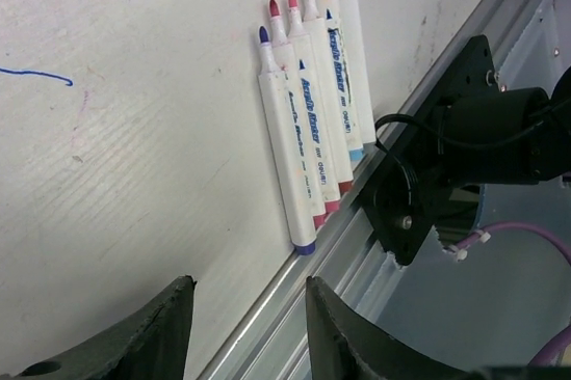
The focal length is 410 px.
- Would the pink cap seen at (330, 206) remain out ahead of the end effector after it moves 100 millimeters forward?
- no
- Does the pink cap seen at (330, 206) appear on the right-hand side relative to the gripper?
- yes
